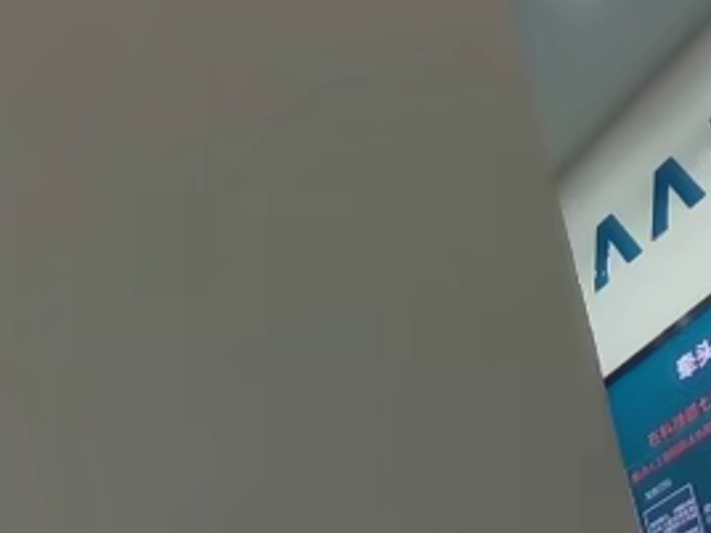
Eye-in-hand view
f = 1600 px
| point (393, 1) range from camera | 29.8in. |
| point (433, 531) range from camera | 25.2in. |
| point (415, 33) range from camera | 29.7in. |
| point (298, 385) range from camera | 25.2in. |
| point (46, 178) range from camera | 24.6in. |
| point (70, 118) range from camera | 25.3in. |
